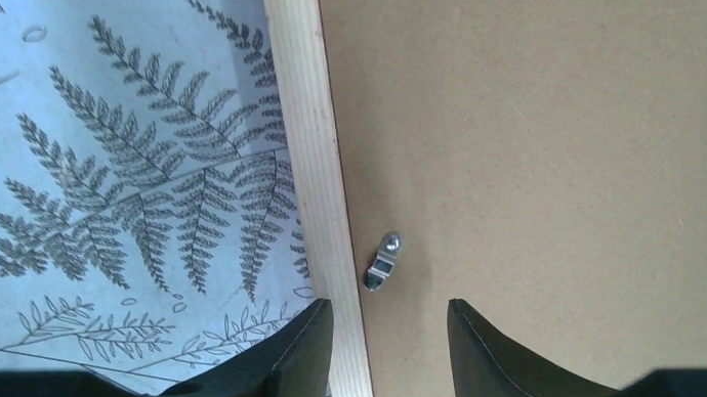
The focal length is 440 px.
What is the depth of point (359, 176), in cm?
16.1
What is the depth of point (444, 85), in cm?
15.8
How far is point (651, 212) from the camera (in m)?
0.19
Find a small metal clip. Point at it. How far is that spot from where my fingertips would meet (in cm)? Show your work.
Where the fingertips would meet: at (392, 303), depth ≈ 14.9 cm
Small metal clip: at (383, 262), depth ≈ 16.9 cm
Ahead = object depth − fingertip depth = 16.9 − 14.9 = 2.0 cm
Right of the fingertips ≈ -0.4 cm
Down from the fingertips ≈ -1.3 cm
Total distance = √(ahead² + right² + down²) = √(2.0² + (-0.4)² + (-1.3)²) = 2.4 cm
